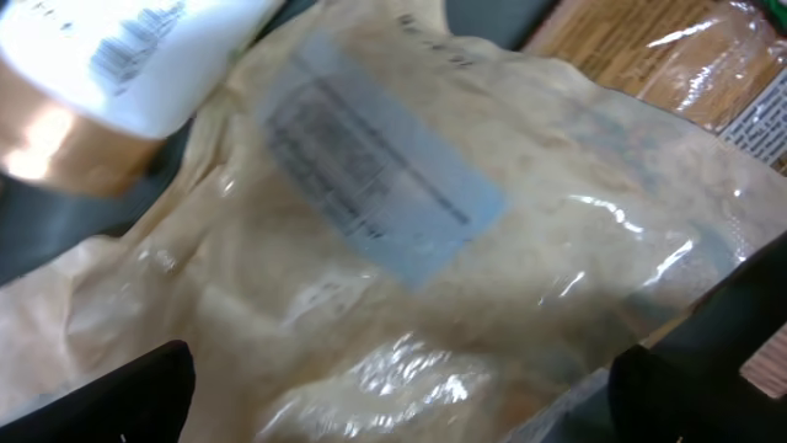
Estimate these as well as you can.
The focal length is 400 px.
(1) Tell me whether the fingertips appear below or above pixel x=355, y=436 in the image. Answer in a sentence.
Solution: The fingertips appear above pixel x=355, y=436 in the image.
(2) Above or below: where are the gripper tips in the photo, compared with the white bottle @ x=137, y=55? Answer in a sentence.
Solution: The gripper tips appear below the white bottle @ x=137, y=55 in the photo.
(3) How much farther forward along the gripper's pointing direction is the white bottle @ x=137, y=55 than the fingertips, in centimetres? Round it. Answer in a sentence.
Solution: Looking down the gripper's axis, the fingertips are behind the white bottle @ x=137, y=55 by 4 centimetres.
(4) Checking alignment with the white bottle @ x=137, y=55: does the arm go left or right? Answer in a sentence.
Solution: With respect to the fingers, the white bottle @ x=137, y=55 is located on the left.
